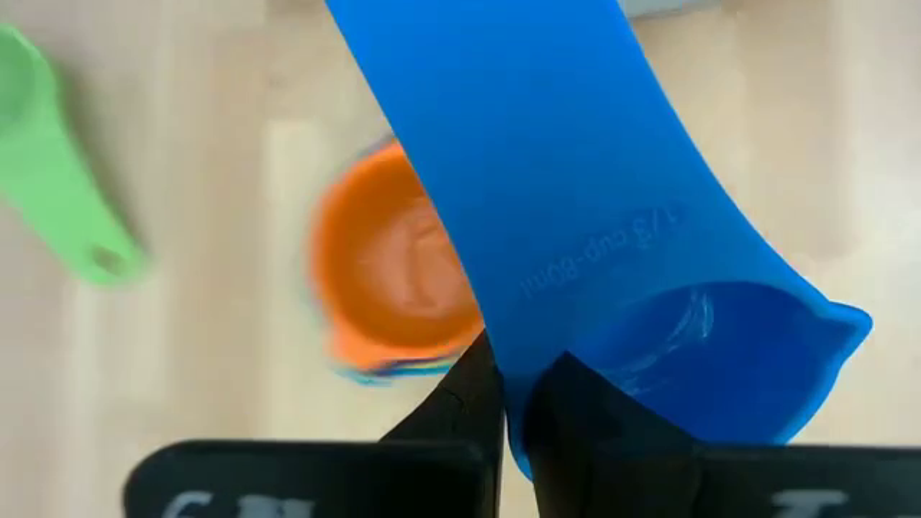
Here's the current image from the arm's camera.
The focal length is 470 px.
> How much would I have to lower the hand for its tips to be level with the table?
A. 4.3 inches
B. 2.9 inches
A
